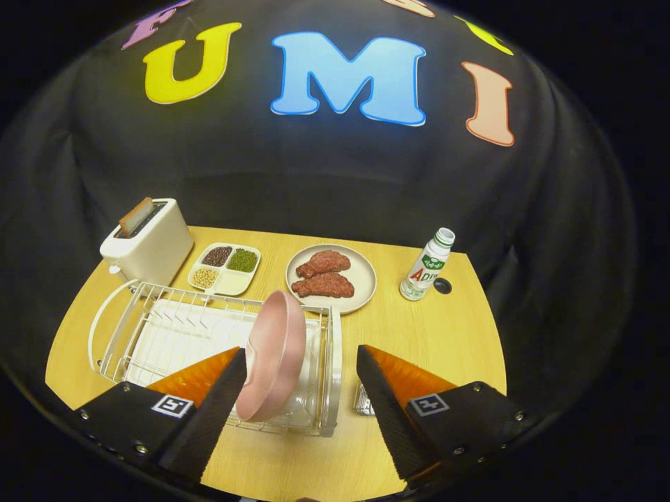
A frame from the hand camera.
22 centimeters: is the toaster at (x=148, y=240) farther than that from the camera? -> Yes.
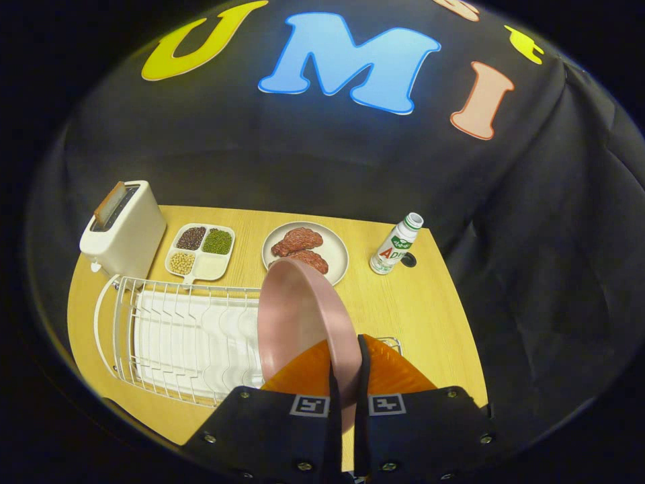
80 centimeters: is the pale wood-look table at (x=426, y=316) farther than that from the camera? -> No.
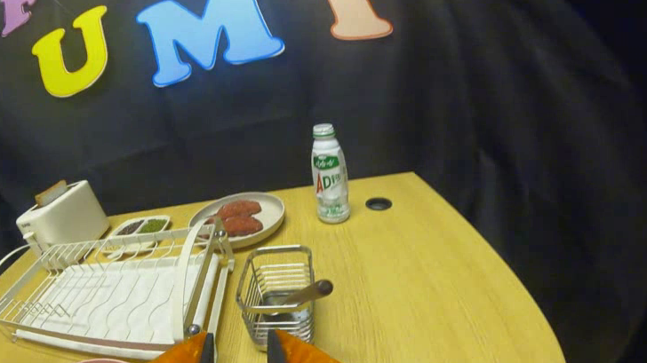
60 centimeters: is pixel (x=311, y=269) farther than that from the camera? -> No.
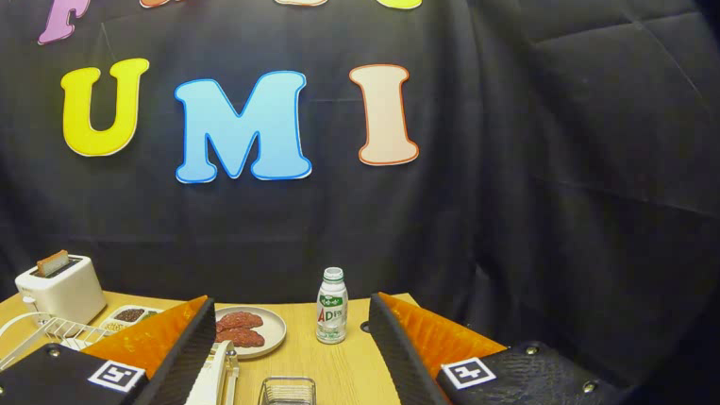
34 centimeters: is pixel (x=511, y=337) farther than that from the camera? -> Yes.
